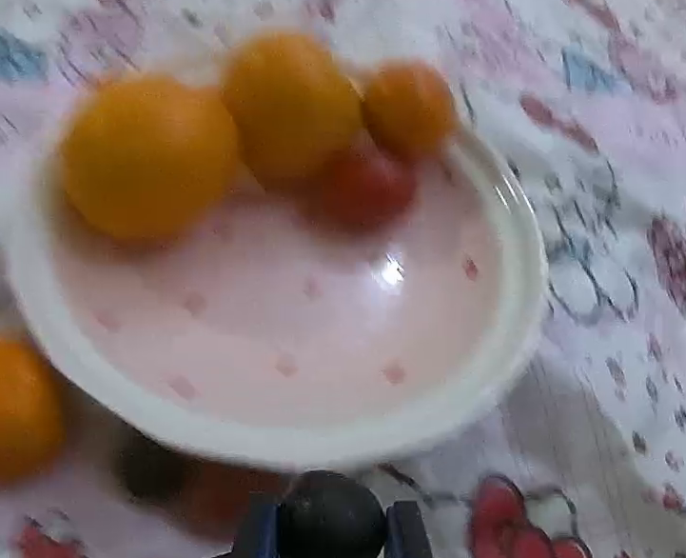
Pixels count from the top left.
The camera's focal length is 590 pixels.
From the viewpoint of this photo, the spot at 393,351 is 8.2 inches away.
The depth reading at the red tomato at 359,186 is 8.9 inches.
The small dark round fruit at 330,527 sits 4.1 inches from the camera.
